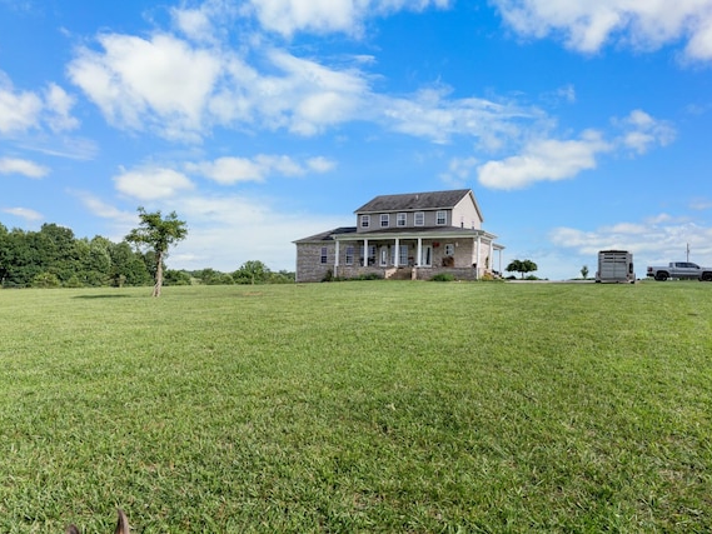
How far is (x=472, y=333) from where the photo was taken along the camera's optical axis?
688cm

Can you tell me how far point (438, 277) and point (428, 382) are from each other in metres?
21.7

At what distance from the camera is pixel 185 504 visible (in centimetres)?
255

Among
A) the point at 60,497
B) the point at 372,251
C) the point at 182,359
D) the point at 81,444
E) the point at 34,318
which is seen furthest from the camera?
the point at 372,251

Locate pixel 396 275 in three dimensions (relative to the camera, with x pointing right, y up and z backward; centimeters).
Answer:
(275, -60, -2808)

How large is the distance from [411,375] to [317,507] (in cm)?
235

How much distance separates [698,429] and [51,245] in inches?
2658

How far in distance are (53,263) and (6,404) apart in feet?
201

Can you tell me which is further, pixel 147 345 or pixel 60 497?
pixel 147 345

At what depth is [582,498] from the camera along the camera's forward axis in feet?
8.23

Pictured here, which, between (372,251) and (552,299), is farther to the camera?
(372,251)

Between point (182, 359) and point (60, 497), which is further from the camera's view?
point (182, 359)

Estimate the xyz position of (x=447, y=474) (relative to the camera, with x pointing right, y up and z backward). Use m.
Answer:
(0.61, -1.38, -2.75)

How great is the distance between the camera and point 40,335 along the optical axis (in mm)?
7612

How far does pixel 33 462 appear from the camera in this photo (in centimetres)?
305

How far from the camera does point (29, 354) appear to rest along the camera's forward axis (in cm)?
611

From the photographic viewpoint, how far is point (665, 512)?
237 centimetres

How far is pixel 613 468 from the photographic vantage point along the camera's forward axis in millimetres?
2797

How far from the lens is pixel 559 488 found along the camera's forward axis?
262cm

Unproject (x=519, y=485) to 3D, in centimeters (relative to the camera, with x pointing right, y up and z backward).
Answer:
(105, -140, -263)

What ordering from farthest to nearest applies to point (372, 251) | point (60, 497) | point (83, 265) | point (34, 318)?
point (83, 265)
point (372, 251)
point (34, 318)
point (60, 497)

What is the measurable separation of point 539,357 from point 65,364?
6.08 metres

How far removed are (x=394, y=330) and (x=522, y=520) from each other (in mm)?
4912
